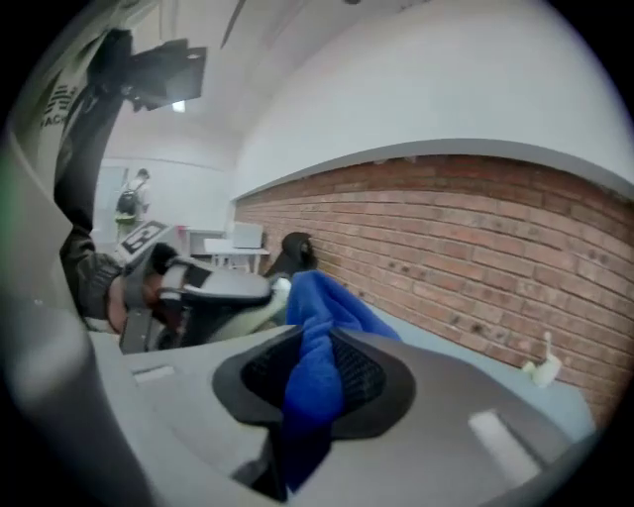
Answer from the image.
The surface at column 364, row 168 has a depth from the camera of 708 millimeters.
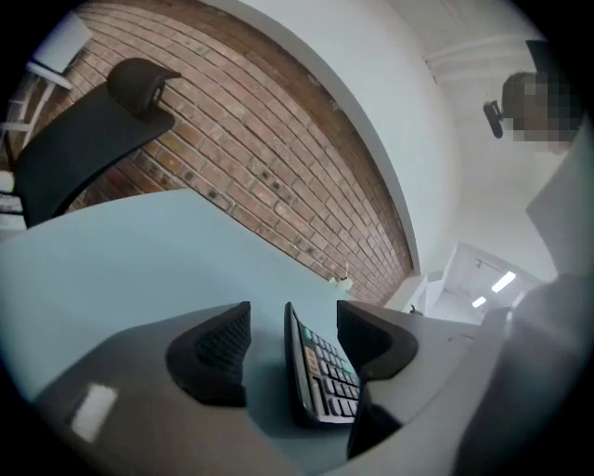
The surface at column 372, row 146 has a depth from the camera of 559 millimeters.
